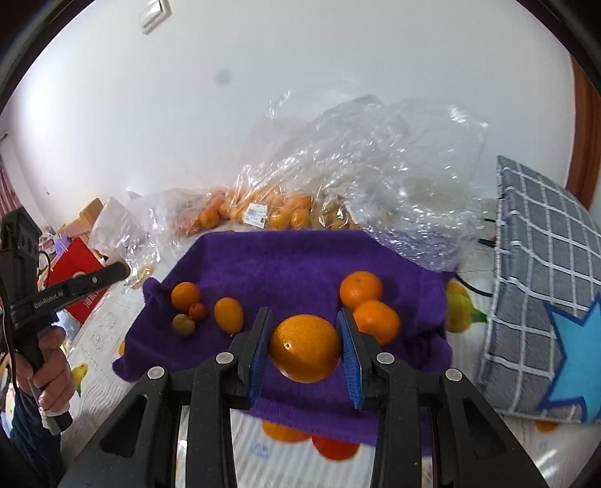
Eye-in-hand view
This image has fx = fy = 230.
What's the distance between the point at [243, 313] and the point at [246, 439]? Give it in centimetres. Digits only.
13.0

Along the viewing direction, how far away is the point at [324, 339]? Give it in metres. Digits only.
0.099

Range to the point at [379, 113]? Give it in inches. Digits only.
11.2

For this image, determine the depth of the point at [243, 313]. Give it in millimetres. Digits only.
233

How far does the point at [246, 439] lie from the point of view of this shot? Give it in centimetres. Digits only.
14.6

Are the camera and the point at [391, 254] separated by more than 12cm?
yes

